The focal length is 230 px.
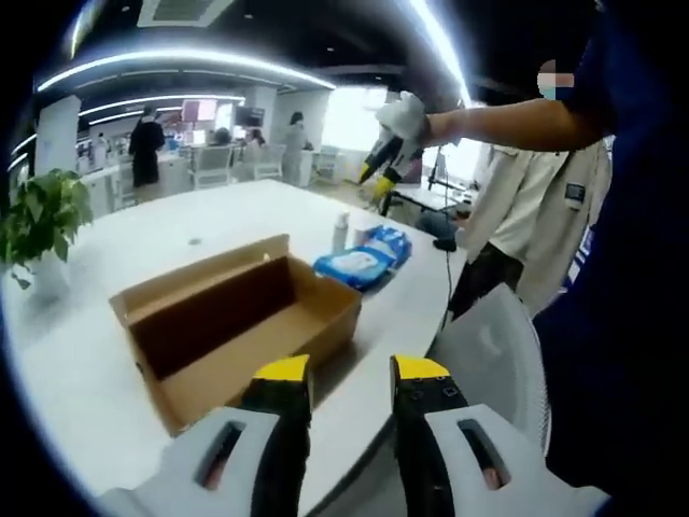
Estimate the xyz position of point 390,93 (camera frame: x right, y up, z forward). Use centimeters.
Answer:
(83.8, 366.0, 408.6)

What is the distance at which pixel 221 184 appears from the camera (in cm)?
234.0

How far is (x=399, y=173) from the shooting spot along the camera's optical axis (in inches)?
15.17

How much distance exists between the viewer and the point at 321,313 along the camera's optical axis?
37.4 cm

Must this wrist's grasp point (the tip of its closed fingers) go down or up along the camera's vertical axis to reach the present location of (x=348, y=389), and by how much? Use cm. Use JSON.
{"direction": "down", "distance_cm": 12.7}

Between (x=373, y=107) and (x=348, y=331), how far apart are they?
17.581 feet

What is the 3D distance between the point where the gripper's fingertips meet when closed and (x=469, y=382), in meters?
0.209

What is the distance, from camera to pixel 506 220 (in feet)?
2.168

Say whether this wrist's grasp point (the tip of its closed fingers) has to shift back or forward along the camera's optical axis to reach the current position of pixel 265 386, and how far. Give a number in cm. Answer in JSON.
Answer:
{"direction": "back", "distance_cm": 4.7}

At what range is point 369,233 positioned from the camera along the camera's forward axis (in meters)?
0.618

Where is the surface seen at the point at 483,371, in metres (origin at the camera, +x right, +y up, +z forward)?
(0.162, -0.142, 0.221)

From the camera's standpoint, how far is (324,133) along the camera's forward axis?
4.859m

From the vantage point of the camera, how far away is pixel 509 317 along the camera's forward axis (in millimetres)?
245

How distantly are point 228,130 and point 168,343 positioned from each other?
110.26 inches

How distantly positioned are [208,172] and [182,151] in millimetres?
1080

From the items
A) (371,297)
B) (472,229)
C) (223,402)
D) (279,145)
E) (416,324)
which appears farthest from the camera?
(279,145)

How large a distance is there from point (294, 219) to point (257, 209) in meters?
0.166

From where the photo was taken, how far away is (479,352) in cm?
25.4

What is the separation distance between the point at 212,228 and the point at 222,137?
227.4cm

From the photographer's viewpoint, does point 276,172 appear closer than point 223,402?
No

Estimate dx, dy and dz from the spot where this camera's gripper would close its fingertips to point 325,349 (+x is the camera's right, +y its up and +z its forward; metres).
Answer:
(-0.033, -0.069, 0.150)

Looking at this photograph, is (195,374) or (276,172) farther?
(276,172)

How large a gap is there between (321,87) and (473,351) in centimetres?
617.9

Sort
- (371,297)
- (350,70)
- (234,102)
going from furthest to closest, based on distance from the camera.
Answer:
(234,102) → (350,70) → (371,297)

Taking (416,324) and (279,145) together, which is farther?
(279,145)

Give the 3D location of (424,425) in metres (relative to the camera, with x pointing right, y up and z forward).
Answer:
(0.022, -0.053, 0.054)

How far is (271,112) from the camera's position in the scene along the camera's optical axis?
5.155m
